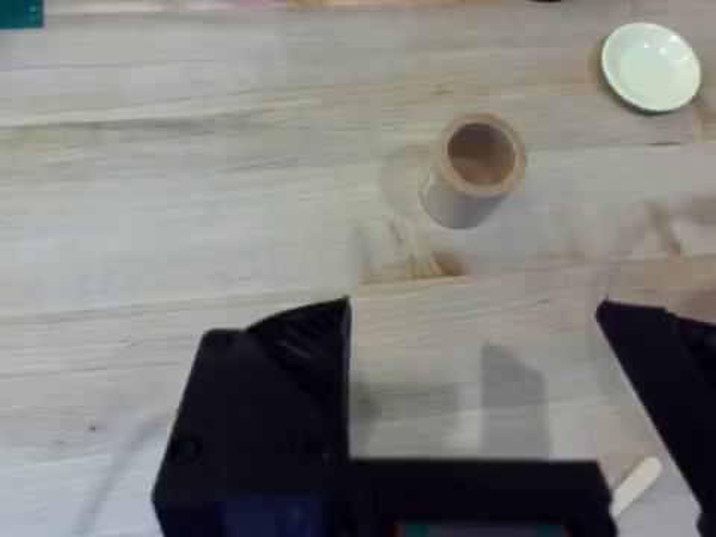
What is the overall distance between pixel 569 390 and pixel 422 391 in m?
0.099

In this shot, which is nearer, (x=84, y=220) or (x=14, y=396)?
(x=14, y=396)

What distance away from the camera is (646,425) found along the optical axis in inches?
14.24

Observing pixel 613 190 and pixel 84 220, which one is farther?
pixel 613 190

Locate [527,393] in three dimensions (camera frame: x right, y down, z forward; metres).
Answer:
(0.112, 0.083, 0.361)

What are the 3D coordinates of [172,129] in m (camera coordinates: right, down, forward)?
(-0.134, -0.100, 0.391)

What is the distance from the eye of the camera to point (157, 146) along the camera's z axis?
0.386 meters

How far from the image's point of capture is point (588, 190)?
1.333ft

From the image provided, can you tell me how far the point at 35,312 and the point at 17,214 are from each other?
7.0cm

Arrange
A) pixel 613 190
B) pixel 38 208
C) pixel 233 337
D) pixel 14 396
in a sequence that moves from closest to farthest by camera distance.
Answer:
1. pixel 233 337
2. pixel 14 396
3. pixel 38 208
4. pixel 613 190

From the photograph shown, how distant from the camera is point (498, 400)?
1.175 ft

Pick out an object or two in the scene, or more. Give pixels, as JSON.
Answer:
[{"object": "container", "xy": [473, 169]}]

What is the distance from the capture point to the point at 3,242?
358 millimetres

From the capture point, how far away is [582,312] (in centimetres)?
38.0

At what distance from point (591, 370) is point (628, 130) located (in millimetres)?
191

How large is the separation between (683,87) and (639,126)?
0.156 feet

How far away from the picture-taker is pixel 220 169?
15.17 inches

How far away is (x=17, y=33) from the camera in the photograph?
400 mm
